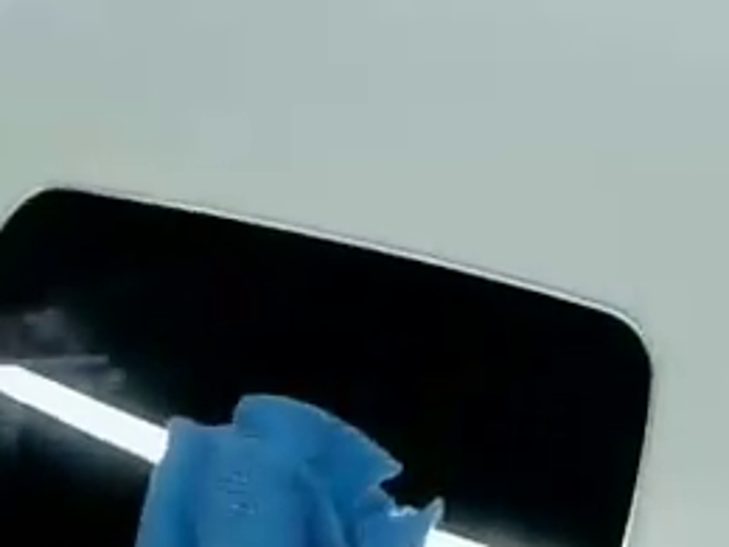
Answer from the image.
Operator: What's the z-distance of the blue cleaning cloth at (x=270, y=520) from the camera?
A. 0.102 meters B. 0.047 meters
Robot: A
Operator: Can you estimate how far point (x=116, y=489) is from the blue cleaning cloth at (x=270, y=520)?
A. 0.014 meters B. 0.063 meters C. 0.030 meters
Robot: B
Operator: Point (x=138, y=388) is how far from the camera?
A. 0.081 meters B. 0.158 meters
Robot: B
Operator: Tell me how far into the scene point (x=225, y=214) sits, measured from the camera.
A. 0.043 meters B. 0.412 meters C. 0.092 meters D. 0.194 meters
Robot: D
Operator: Point (x=116, y=489) further away than point (x=674, y=127)?
A. No B. Yes
Robot: A
